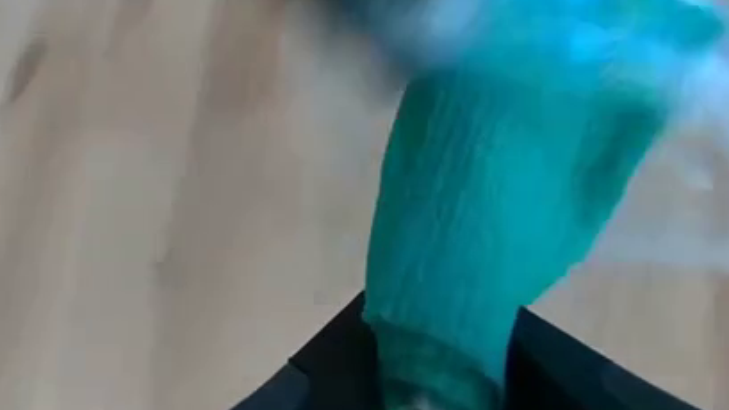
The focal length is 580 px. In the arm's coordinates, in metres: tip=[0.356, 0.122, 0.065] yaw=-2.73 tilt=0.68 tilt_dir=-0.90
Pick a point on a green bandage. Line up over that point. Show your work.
Green bandage: at (516, 159)
Spot straight below the gripper: (436, 312)
Error right in the image ≈ 0.015 m
Error up in the image ≈ 0.017 m
Image right, in the arm's axes = (cos(yaw), sin(yaw)) = (cos(-2.73), sin(-2.73)) = (-0.916, -0.400)
Image up, in the arm's axes = (-sin(yaw), cos(yaw)) = (0.400, -0.916)
Move = error right × image right + error up × image up = 0.015 × (-0.916, -0.400) + 0.017 × (0.400, -0.916) = (-0.007, -0.022) m
Goal = tip + move = (0.356, 0.122) + (-0.007, -0.022) = (0.349, 0.100) m
Length of the move = √((-0.007)² + (-0.022)²) = 0.023 m
Lined up to begin with (within 0.02 m)? 0.023 ≥ 0.02, so no
